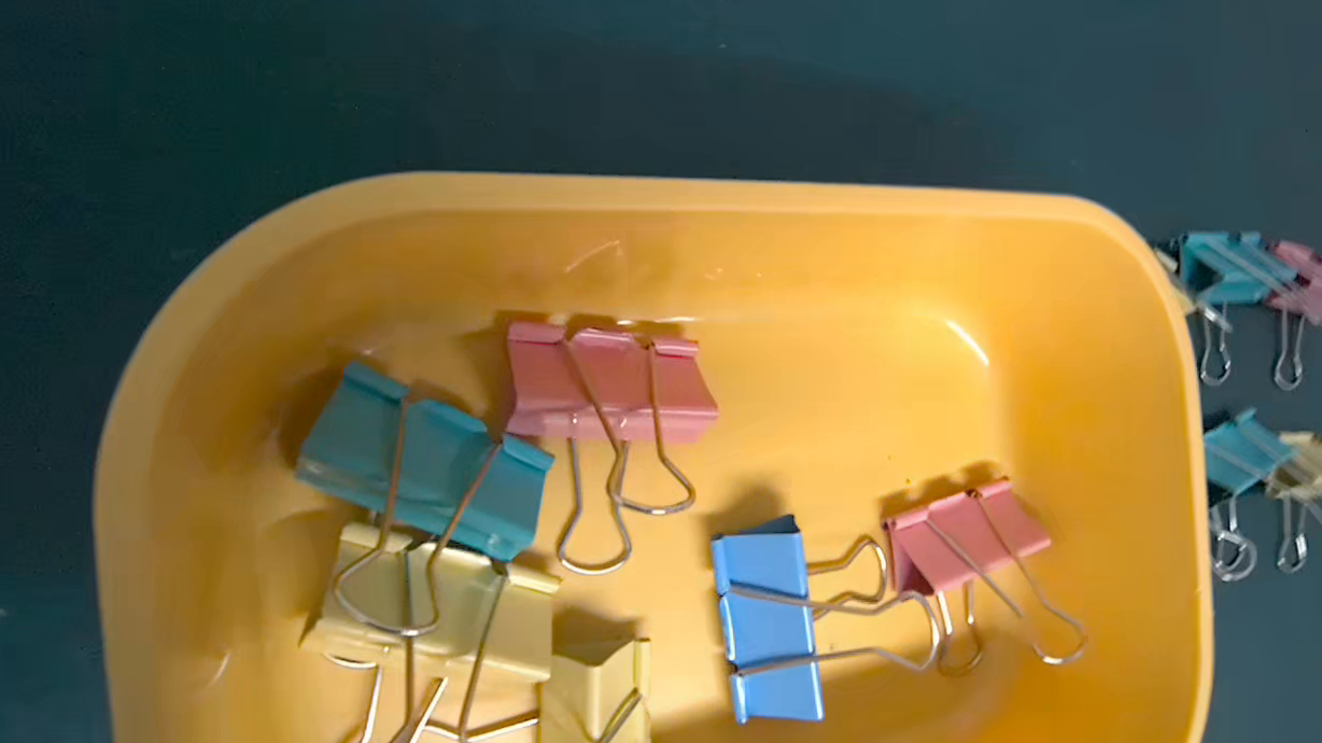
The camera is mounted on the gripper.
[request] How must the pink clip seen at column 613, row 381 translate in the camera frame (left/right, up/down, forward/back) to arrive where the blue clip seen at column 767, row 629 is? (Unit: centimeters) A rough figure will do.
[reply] Right 4 cm; down 6 cm; forward 2 cm
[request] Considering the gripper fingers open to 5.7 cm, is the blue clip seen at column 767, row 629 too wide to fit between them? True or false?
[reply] False
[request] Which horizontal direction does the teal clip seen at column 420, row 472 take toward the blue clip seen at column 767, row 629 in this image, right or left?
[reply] Right
